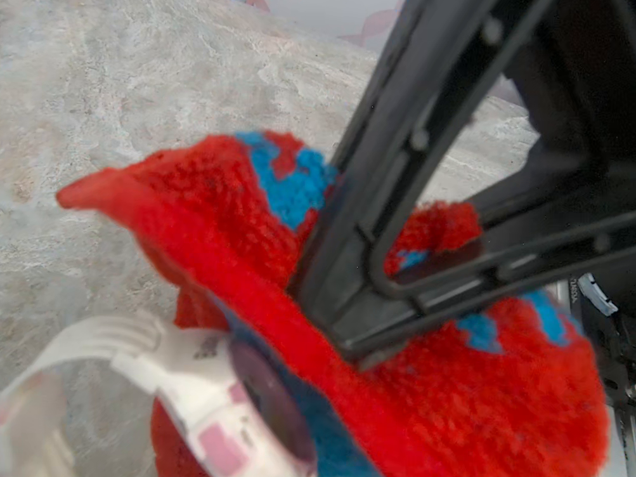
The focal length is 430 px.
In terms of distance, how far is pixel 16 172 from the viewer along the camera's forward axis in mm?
319

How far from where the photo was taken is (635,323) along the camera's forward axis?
345mm

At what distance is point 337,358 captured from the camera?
6.7cm

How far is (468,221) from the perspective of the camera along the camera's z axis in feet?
0.247

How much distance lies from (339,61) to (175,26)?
0.192 m

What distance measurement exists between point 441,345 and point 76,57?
47.0cm

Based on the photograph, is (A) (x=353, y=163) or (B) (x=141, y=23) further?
(B) (x=141, y=23)

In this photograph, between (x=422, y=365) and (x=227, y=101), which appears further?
(x=227, y=101)

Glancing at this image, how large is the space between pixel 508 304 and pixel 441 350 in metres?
0.013

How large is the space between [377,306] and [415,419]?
0.017 m

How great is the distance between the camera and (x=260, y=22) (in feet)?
1.733

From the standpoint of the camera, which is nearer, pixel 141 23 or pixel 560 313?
pixel 560 313

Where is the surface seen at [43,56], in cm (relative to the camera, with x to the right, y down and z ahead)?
(-26.7, -16.5, 40.7)

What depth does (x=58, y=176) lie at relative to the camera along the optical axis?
1.067 feet

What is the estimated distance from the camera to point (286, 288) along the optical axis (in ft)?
0.222

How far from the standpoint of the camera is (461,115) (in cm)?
6.2

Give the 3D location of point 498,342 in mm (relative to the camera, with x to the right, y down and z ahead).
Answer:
(28, 15, 68)

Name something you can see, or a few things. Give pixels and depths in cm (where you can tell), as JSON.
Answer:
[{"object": "white watch", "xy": [197, 381]}, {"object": "red-and-blue cloth", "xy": [454, 415], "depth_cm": 6.6}]
